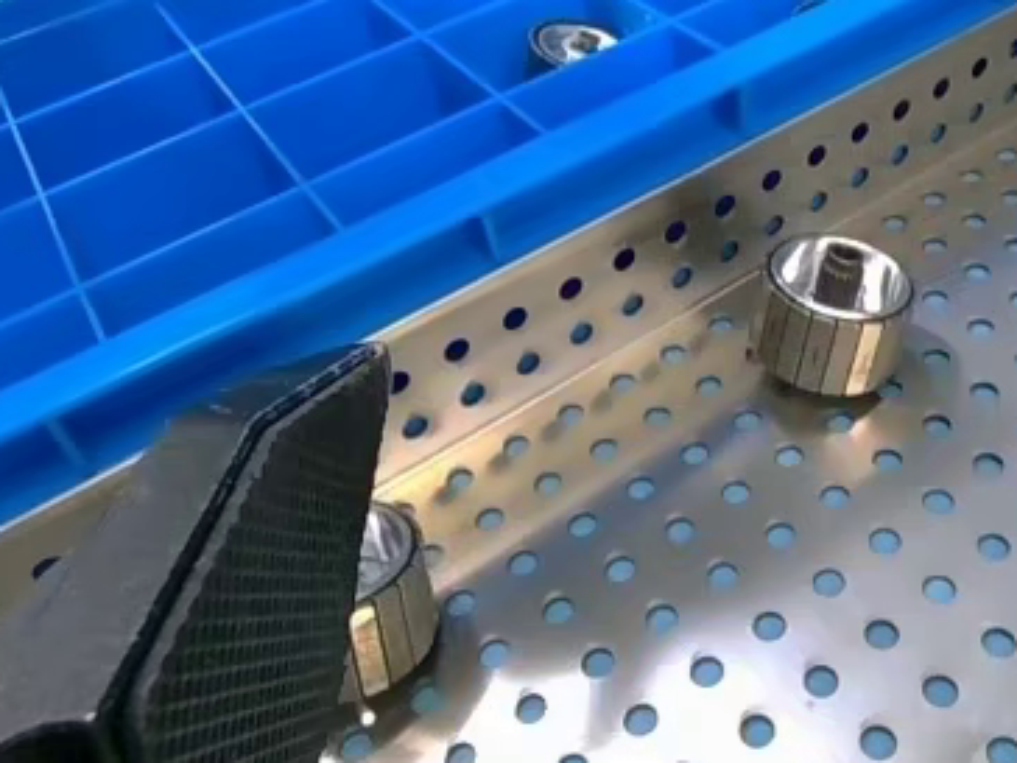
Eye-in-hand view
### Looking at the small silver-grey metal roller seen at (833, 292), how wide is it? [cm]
3.1

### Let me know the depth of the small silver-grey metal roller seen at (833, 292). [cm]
25.3

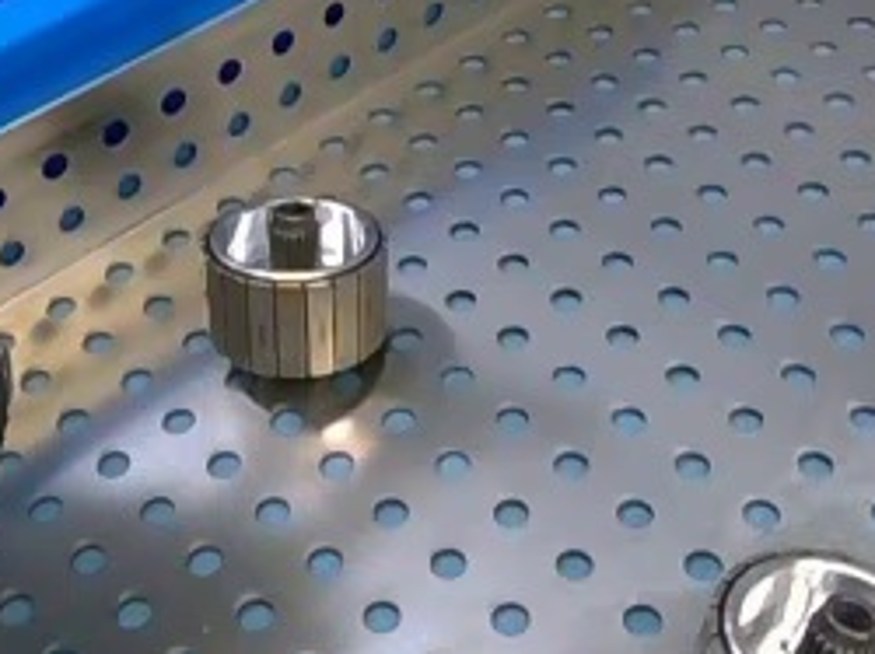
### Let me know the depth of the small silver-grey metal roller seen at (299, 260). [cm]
25.6

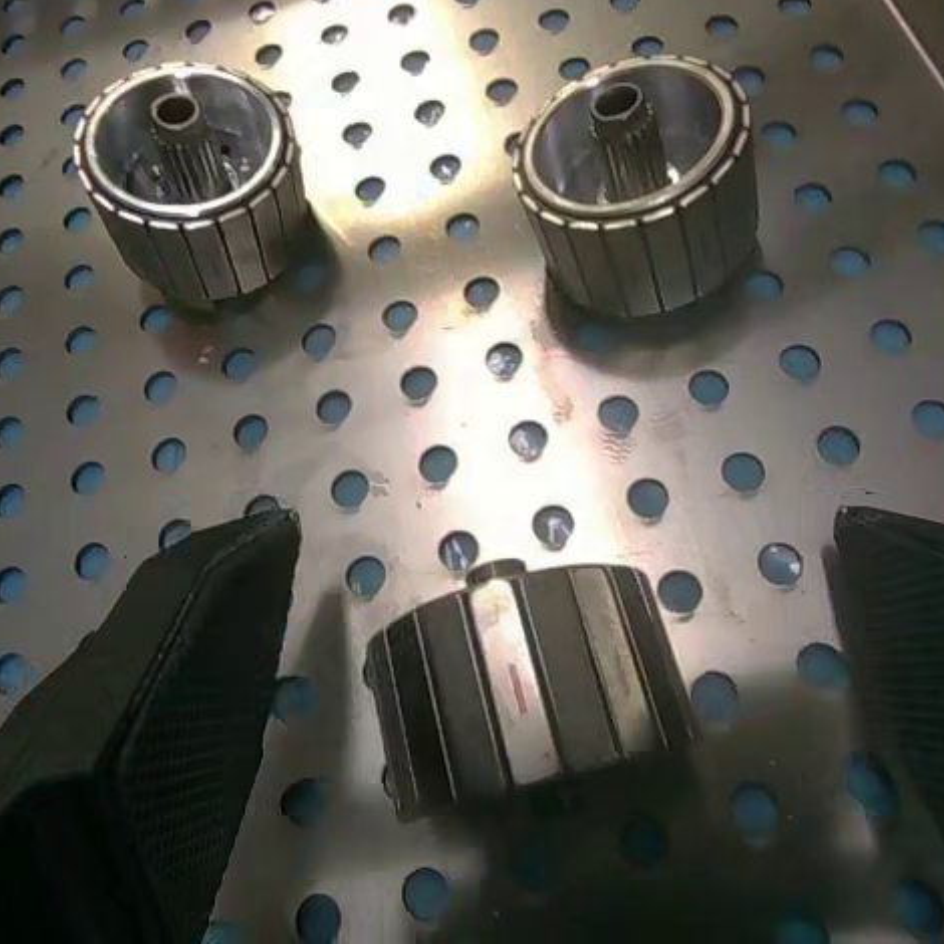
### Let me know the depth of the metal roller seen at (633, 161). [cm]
11.6

